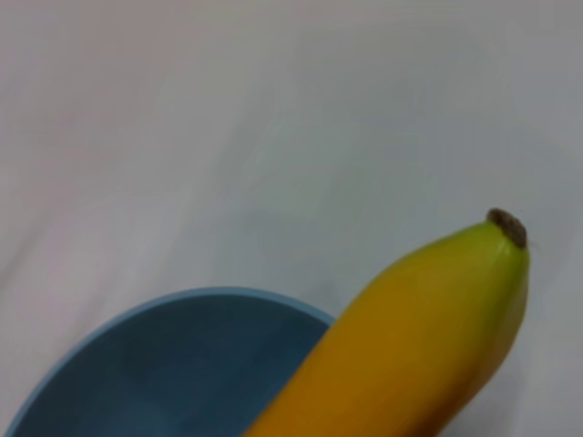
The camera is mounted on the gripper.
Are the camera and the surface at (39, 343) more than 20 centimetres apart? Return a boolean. True
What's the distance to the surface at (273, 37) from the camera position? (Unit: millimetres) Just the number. 357
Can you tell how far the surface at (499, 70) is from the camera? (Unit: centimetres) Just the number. 29.7
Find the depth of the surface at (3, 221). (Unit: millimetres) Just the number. 349
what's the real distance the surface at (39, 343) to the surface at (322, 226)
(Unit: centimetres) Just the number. 16.6
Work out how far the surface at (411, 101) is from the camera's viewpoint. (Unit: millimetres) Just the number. 304
